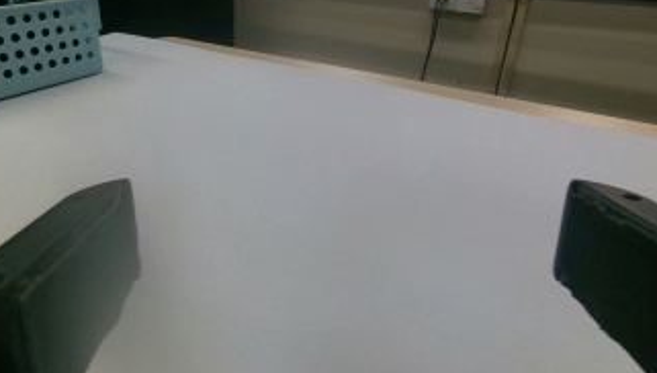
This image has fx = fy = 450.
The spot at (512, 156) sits 14in from the camera.
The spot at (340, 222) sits 10in from the camera.
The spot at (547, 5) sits 51in from the camera.
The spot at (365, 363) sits 7in from the camera.
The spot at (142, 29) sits 46in from the camera.
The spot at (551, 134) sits 15in from the camera.
